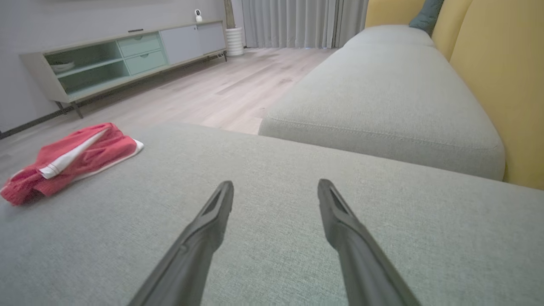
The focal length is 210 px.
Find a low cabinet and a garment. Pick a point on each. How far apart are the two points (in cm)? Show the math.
Low cabinet: at (123, 60), depth ≈ 180.1 cm
Garment: at (72, 164), depth ≈ 31.5 cm
Offset in the image plane ≈ 139.0 cm
Depth offset = 180.1 − 31.5 = 148.6 cm
Total distance = √(offset in the image plane² + depth offset²) = √(139.0² + 148.6²) = 203.5 cm
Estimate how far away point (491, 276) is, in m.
0.160
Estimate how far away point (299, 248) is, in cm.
19.6
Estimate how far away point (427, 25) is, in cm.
163.9
